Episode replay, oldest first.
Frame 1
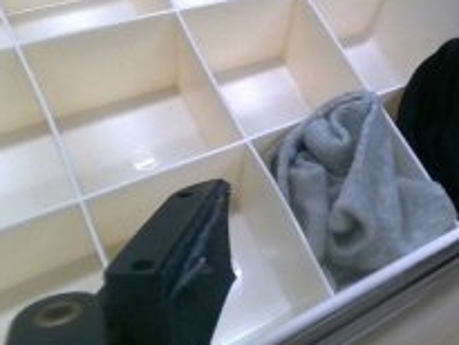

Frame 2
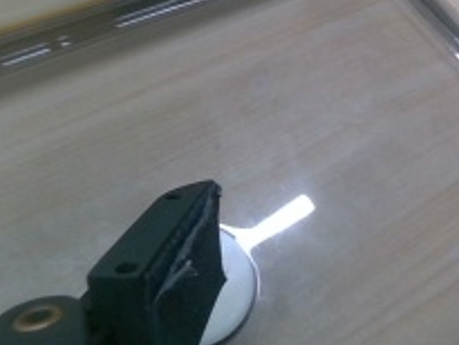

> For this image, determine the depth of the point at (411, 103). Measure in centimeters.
About 17.8cm
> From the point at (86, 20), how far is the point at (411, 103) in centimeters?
About 12.0cm
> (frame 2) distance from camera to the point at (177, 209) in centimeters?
About 9.0cm
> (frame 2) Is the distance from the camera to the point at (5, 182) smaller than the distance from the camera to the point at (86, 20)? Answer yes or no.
Yes
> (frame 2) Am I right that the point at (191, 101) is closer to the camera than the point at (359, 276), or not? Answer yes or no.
No
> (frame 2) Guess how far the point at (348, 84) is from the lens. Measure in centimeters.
About 18.0cm
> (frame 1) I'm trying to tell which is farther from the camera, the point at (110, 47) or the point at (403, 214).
The point at (110, 47)
